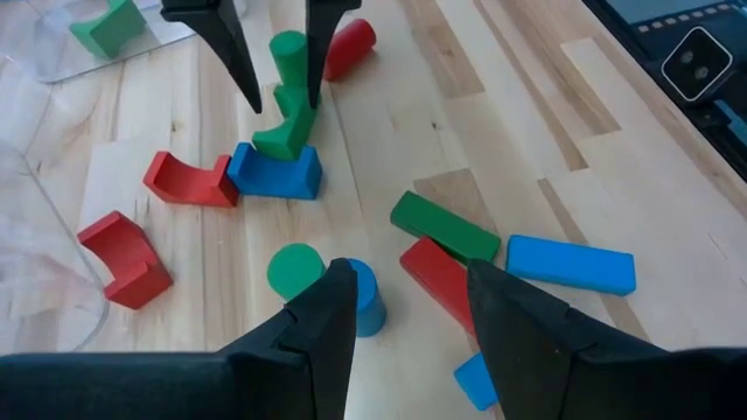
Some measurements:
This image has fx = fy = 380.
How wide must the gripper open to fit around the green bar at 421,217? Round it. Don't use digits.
Two centimetres.

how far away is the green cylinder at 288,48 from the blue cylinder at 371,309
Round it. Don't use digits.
Twenty-one centimetres.

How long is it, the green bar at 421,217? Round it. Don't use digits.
Seven centimetres.

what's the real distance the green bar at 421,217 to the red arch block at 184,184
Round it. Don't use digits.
Nineteen centimetres.

